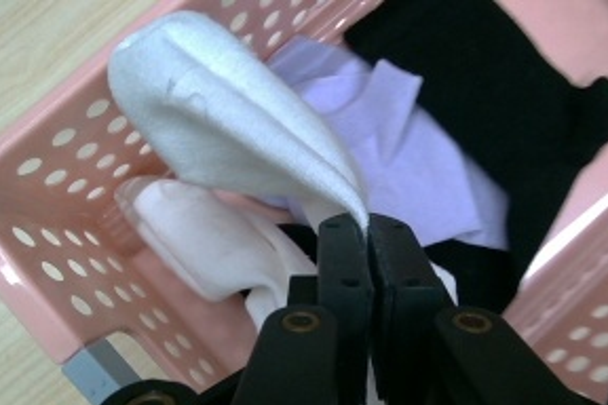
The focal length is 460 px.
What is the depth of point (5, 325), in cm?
21.9
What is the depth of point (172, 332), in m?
0.199
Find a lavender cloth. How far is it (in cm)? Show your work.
Pixel: (410, 159)
Edge pixels: (325, 46), (467, 241)
Size in the image = √((467 - 325)² + (241 - 46)²) = 241 px
True size ≈ 11.7 cm
Depth = focal length × true size / size in the image = 460 × 11.7 / 241 = 22.3 cm
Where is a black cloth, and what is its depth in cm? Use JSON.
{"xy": [495, 85], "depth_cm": 21.9}
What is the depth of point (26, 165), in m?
0.153
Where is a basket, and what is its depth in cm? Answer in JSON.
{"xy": [20, 233], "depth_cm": 15.2}
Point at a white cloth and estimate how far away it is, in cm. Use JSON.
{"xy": [220, 106], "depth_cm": 11.6}
